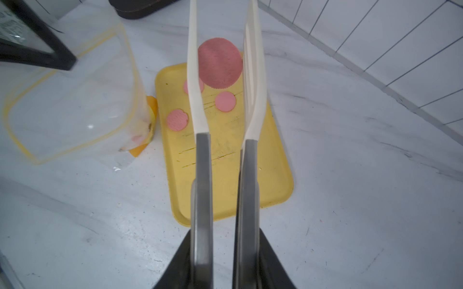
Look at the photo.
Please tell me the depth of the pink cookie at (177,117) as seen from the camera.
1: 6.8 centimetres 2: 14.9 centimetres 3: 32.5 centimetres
3
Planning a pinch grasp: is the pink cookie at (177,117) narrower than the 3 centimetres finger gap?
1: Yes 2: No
2
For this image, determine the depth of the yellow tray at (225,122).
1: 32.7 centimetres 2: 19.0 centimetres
1
